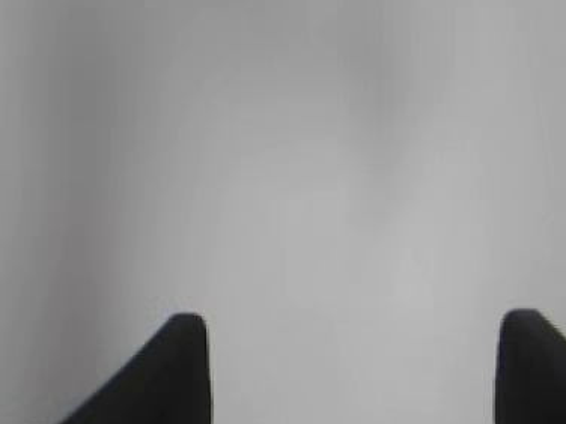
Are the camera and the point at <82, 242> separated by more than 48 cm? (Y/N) N
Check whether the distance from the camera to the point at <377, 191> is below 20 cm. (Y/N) N
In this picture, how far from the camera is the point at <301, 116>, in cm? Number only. 30.2
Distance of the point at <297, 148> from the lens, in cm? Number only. 30.6
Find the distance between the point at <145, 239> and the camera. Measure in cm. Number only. 31.9
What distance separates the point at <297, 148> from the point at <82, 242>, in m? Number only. 0.099
